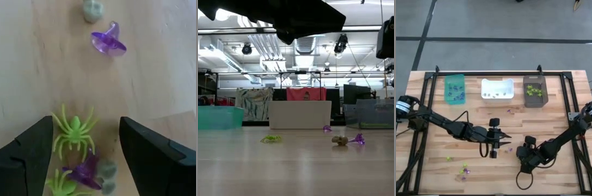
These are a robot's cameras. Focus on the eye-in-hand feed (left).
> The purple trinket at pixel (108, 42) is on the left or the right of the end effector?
Right
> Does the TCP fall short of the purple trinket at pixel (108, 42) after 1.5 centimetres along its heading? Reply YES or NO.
YES
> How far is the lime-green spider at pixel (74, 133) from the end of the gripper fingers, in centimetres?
1.1 centimetres
